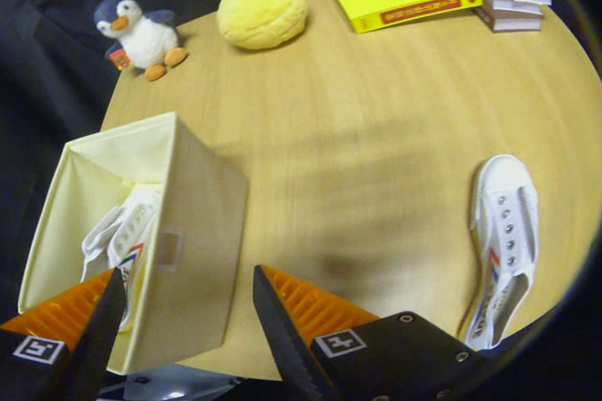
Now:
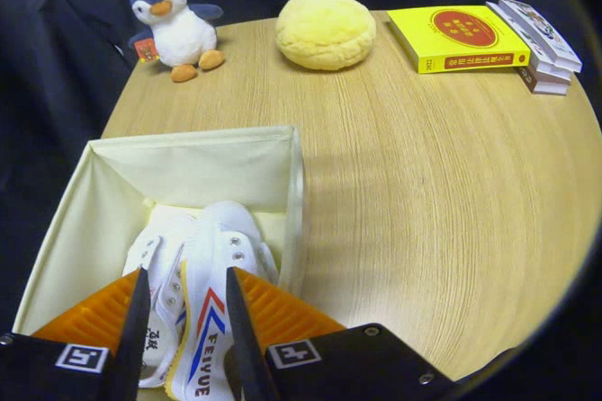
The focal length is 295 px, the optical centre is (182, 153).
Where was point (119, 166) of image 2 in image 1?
[94, 158]
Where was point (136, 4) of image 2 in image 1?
[99, 24]
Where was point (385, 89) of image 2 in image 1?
[323, 55]
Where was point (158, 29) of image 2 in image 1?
[124, 40]
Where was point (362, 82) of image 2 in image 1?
[301, 52]
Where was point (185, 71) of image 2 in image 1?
[155, 70]
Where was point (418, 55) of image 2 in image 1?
[351, 16]
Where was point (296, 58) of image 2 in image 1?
[237, 43]
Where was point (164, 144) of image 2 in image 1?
[104, 137]
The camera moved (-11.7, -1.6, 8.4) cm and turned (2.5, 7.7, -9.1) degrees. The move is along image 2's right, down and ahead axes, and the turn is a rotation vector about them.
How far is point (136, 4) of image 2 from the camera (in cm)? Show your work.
In image 1: (99, 24)
Lens distortion: too large to triangulate
Depth by eye ≈ 45.0 cm
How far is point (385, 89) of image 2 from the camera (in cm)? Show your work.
In image 1: (323, 55)
Lens distortion: too large to triangulate
Depth by eye ≈ 36.2 cm
